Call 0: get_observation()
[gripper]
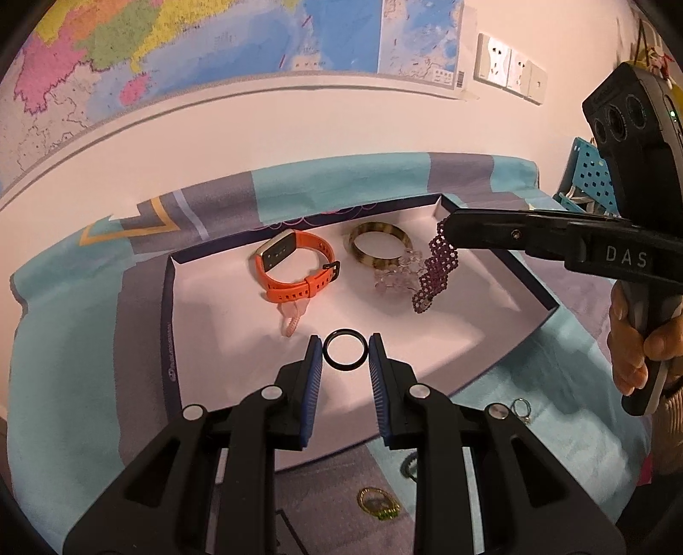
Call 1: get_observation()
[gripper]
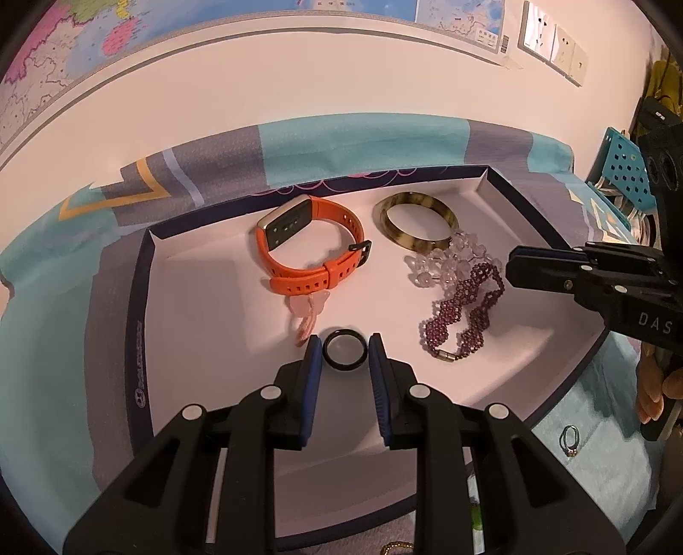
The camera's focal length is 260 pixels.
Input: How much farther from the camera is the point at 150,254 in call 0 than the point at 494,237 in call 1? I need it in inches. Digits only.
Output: 2.2
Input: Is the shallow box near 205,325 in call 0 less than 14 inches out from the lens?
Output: Yes
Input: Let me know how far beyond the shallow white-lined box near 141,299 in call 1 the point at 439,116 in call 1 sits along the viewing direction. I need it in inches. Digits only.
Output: 5.6
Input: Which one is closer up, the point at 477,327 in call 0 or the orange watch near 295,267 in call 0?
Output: point at 477,327 in call 0
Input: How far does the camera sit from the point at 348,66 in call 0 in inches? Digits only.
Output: 9.0
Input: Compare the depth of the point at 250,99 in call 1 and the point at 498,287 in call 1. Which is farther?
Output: point at 250,99 in call 1
